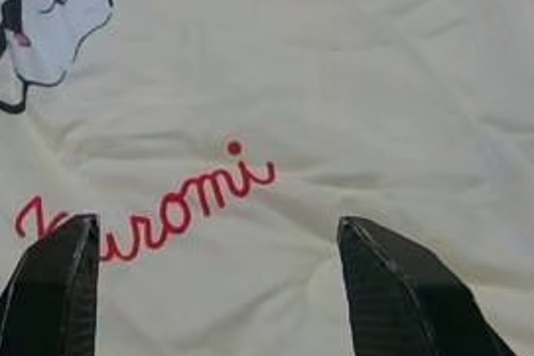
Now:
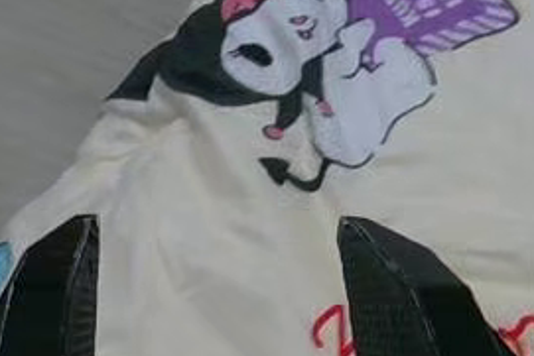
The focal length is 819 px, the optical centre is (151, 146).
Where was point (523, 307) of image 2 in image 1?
[185, 173]
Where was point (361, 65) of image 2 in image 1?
[55, 0]
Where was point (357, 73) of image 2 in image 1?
[53, 8]
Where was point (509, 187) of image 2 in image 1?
[175, 81]
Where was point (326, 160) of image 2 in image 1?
[26, 83]
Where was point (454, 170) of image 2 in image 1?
[131, 74]
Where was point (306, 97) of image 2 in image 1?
[7, 33]
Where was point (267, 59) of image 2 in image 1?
out of view
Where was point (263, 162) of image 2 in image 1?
out of view
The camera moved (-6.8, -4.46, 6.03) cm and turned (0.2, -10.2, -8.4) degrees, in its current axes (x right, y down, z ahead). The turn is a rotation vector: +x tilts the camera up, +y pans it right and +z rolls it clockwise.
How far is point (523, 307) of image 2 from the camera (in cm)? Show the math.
In image 1: (185, 173)
Lens distortion: small
Without the rotation = (185, 173) rotated by (-0.2, 10.2, 8.4) degrees = (329, 192)
Parallax in x = 329 - 523 = -194 px
Pixels from centre = 329 - 151 = 178 px
Depth = (focal length * move right - pixels from centre * move ahead) / parallax = (819 * (-6.8) - 178 * 6.03) / (-194) = (-5569.2 - 1073.34) / (-194) = -6642.54 / (-194) = 34.2 cm
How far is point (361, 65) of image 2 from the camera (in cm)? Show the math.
In image 1: (55, 0)
Lens distortion: small
Without the rotation = (55, 0) rotated by (-0.2, 10.2, 8.4) degrees = (223, 2)
Parallax in x = 223 - 361 = -138 px
Pixels from centre = 223 - 151 = 72 px
Depth = (focal length * move right - pixels from centre * move ahead) / parallax = (819 * (-6.8) - 72 * 6.03) / (-138) = (-5569.2 - 434.16) / (-138) = -6003.36 / (-138) = 43.5 cm
